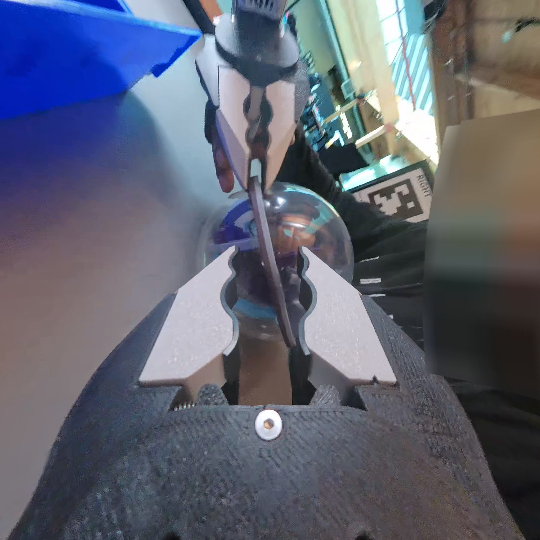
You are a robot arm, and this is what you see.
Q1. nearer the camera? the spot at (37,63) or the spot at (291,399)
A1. Looks like the spot at (37,63).

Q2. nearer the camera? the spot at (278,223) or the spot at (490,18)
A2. Looks like the spot at (278,223).

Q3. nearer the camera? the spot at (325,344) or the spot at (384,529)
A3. Looks like the spot at (384,529).

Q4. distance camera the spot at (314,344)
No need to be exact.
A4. Looks like 7 centimeters.

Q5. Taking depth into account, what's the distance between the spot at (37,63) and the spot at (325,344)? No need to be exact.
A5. Just about 19 centimeters.

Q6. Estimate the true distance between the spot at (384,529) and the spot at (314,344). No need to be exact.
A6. Just about 4 centimeters.

